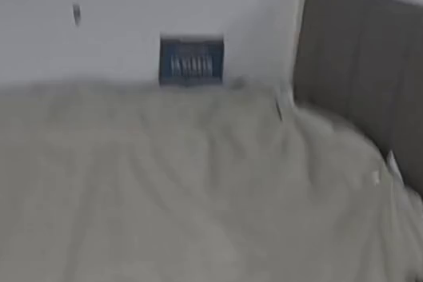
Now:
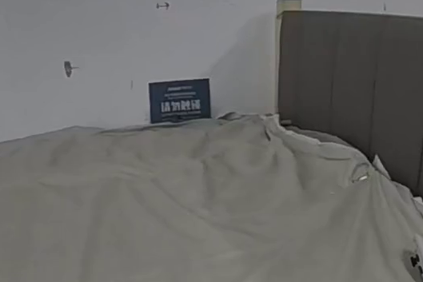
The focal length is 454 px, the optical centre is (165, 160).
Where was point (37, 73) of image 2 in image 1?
[43, 18]
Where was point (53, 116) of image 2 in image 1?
[57, 64]
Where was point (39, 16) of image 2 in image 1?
out of view
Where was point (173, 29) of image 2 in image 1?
out of view
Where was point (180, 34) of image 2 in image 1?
out of view
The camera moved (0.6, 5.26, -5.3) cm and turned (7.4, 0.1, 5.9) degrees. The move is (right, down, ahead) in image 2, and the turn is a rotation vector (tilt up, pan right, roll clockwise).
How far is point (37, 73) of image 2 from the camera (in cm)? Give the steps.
Same point in image 1: (43, 18)
Lens distortion: too large to triangulate
Estimated depth ~ 120.7 cm
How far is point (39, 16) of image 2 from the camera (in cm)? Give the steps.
Same point in image 1: out of view, so can't triangulate
Estimated depth ~ 116.0 cm
